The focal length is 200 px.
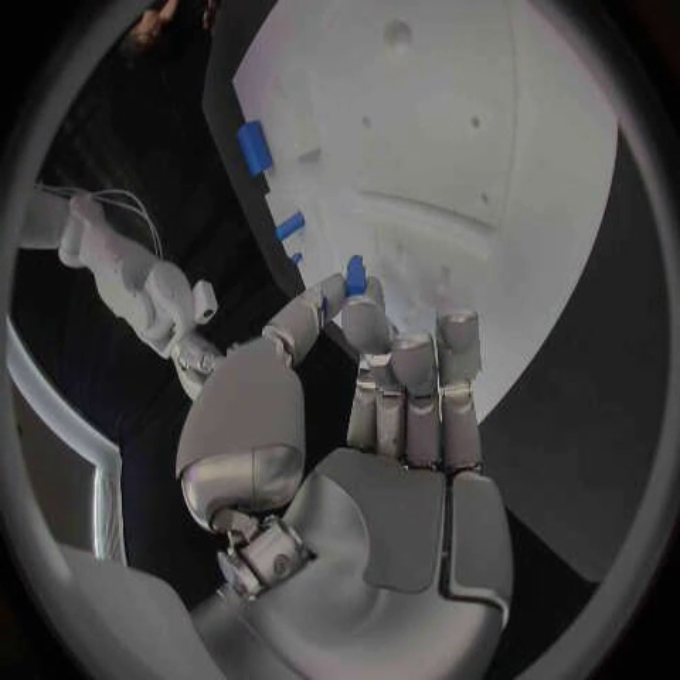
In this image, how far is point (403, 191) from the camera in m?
0.11

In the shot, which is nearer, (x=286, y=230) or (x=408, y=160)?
(x=408, y=160)

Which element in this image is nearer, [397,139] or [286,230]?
[397,139]

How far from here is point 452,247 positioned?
10.5cm

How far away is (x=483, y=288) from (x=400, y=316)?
3.91 inches

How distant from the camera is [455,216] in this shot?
0.10 m

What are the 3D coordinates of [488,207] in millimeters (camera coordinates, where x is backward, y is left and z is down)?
(-73, -73, -54)

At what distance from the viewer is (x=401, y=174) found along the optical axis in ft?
0.33

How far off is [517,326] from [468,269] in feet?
0.16

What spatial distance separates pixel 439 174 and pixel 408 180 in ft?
0.07

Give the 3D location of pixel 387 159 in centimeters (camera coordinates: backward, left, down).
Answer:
(-10.0, -2.7, -9.1)

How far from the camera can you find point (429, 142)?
76 millimetres

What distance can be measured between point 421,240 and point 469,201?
4.4 centimetres

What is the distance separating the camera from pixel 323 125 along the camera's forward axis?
12.4 centimetres

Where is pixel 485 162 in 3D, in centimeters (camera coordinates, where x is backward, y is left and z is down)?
(-6.2, -6.6, -6.7)

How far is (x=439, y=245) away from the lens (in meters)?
0.11

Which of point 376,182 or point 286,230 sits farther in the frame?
point 286,230

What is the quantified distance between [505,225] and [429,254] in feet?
0.18

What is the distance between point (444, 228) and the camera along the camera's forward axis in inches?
4.11

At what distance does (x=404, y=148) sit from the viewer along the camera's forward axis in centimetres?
8.8

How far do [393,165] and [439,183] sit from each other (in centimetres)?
3.2
